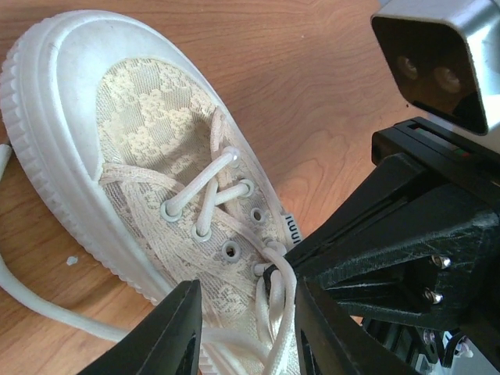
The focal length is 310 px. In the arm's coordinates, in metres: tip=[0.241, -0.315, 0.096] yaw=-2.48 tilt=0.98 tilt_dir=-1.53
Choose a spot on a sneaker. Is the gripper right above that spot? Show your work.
Sneaker: pixel (127, 144)
Where the gripper would land: (142, 293)
Error right in the image ≈ -0.028 m
Error up in the image ≈ 0.061 m
Image right, in the arm's axes = (cos(yaw), sin(yaw)) = (cos(-2.48), sin(-2.48)) = (-0.789, -0.614)
Image up, in the arm's axes = (-sin(yaw), cos(yaw)) = (0.614, -0.789)
Move = error right · image right + error up · image up = -0.028 · (-0.789, -0.614) + 0.061 · (0.614, -0.789) = (0.060, -0.031) m
Target = tip + move = (0.241, -0.315) + (0.060, -0.031) = (0.301, -0.346) m
Distance to move = √(0.060² + (-0.031)²) = 0.068 m
Lined up (within 0.02 m)? 0.068 ≥ 0.02, so no
